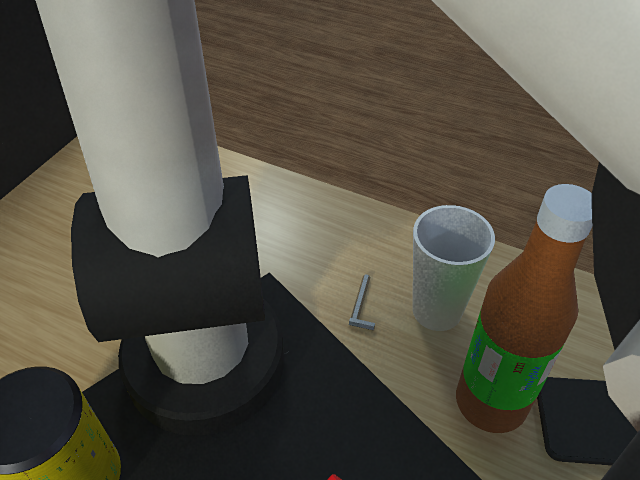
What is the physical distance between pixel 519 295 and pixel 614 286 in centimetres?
22.9

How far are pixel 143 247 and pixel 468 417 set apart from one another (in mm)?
294

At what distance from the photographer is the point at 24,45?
0.649 metres

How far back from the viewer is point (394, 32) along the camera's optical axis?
2.105 metres

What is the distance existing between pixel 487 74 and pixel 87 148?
1768 millimetres

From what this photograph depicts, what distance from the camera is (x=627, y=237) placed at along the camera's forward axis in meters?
0.161

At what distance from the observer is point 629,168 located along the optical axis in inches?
5.67

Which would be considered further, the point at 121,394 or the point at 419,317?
the point at 419,317

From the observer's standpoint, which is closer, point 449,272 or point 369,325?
point 449,272

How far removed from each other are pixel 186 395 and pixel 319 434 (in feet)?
0.363

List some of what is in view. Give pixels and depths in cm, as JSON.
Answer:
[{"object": "cup", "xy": [445, 278], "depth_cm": 50.0}]

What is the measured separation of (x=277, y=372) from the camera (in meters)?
0.516

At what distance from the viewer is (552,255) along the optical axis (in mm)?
364

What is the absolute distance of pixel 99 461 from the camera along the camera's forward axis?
0.437 m

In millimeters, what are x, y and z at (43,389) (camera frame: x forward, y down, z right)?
(411, 98, -182)

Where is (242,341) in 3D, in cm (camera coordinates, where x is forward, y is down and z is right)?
(50.2, 8.1, -6.2)

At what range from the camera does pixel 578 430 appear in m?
0.495

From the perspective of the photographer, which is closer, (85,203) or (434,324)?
(85,203)
